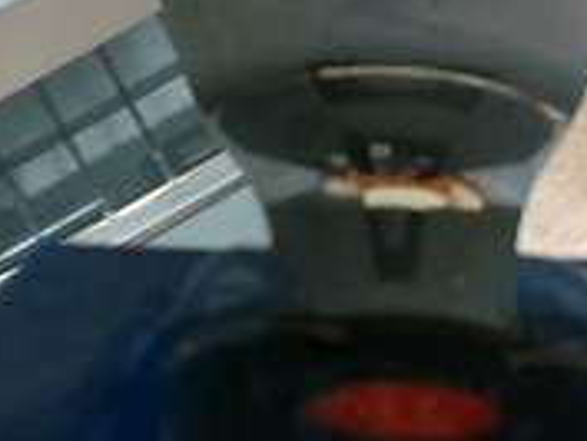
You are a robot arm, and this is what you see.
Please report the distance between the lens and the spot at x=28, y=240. Close to 25.8cm.
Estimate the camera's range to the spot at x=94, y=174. 26.0cm.
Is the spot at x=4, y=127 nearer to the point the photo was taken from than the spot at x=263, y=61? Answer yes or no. no
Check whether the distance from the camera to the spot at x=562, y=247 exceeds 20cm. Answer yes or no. yes
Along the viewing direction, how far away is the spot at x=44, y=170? Approximately 26.0cm.
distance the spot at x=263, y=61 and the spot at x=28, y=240 They're about 17.2cm apart.
